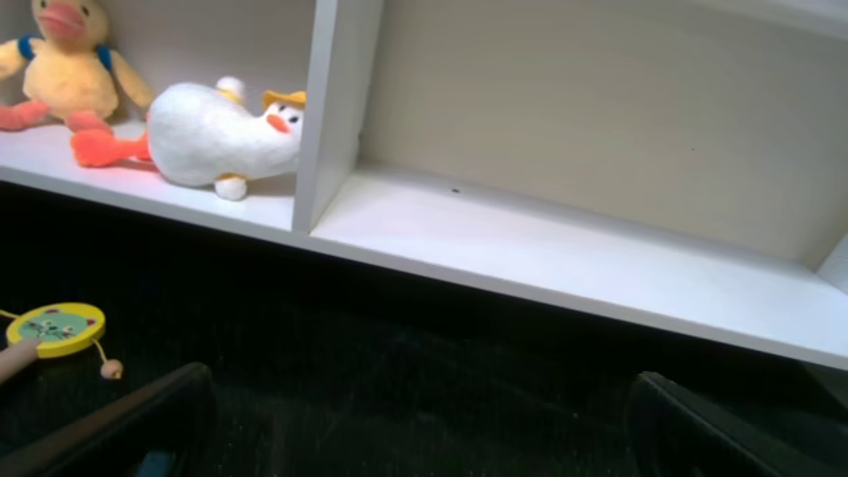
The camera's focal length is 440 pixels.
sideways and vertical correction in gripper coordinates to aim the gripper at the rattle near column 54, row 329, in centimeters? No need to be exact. Left by 24 centimeters, down by 11 centimeters
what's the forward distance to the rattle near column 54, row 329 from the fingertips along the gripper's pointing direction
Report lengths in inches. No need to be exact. 6 inches
